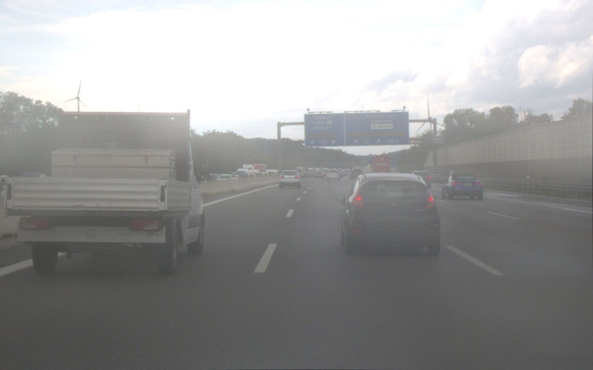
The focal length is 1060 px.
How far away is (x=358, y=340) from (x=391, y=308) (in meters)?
2.35

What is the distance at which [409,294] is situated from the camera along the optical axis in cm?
1302

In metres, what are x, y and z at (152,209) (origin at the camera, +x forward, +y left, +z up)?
(11.82, 1.58, -0.32)

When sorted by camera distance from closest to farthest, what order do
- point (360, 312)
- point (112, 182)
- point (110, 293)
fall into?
1. point (360, 312)
2. point (110, 293)
3. point (112, 182)

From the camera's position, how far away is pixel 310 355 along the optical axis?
870 cm

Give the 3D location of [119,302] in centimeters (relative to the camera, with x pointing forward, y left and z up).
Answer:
(1204, 200, -137)

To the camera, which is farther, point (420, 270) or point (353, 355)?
point (420, 270)

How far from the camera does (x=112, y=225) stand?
11918 mm

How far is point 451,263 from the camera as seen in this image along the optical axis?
16920 millimetres

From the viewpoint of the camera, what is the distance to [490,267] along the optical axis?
16889 millimetres

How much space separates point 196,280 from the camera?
570 inches

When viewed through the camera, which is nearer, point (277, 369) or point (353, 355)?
point (277, 369)

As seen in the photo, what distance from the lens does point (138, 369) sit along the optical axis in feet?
26.3

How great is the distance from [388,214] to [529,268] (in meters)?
2.39

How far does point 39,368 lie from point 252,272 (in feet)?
25.6

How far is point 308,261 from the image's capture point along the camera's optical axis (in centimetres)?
1703

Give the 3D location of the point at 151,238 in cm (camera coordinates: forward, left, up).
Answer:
(1220, 165, -65)

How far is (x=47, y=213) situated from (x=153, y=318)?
193cm

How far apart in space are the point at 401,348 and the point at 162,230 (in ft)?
13.1

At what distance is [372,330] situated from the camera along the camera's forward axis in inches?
401

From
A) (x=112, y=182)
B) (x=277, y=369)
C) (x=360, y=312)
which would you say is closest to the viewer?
(x=277, y=369)

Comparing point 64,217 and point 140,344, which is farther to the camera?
point 64,217

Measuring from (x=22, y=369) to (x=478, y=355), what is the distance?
368 centimetres
